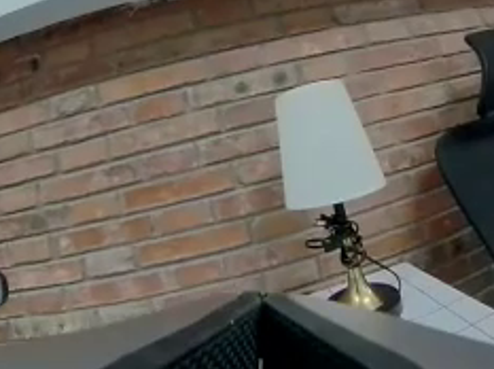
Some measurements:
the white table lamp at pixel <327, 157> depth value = 437 mm.
